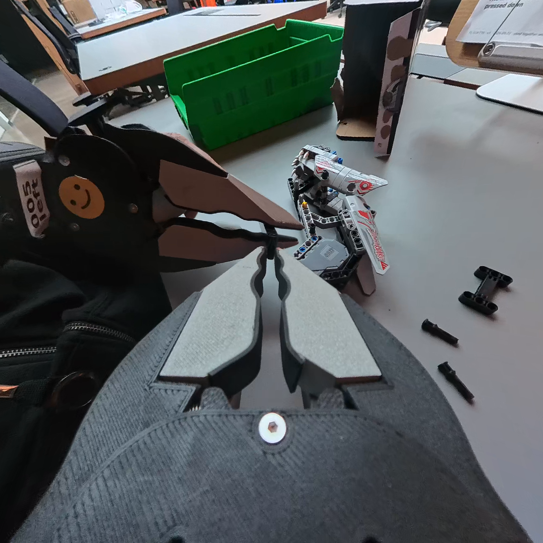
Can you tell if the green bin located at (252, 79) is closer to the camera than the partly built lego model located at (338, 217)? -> nope
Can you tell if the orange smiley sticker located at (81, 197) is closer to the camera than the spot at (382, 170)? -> yep
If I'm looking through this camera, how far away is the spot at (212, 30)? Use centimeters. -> The camera sees the spot at (212, 30) at a depth of 71.9 cm.
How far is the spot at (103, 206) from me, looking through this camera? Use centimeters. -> The camera sees the spot at (103, 206) at a depth of 14.5 cm.
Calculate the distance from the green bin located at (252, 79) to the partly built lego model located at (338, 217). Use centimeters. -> The vector from the green bin located at (252, 79) to the partly built lego model located at (338, 217) has a length of 29.7 cm.
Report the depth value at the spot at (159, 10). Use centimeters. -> Seen from the camera, the spot at (159, 10) lies at a depth of 201.1 cm.
